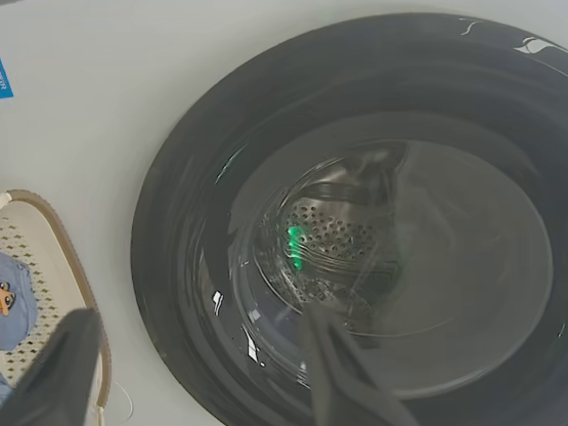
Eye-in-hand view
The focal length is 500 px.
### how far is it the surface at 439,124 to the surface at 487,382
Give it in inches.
Around 10.8 in, point to point.

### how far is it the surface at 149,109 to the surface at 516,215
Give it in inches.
Around 13.2 in, point to point.

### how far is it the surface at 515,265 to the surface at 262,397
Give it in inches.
Around 11.3 in, point to point.

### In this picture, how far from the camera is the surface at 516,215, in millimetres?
That's 476 mm.

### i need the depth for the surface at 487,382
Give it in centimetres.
Its depth is about 53.3 cm.

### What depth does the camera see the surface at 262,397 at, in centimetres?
The camera is 55.0 cm from the surface at 262,397.

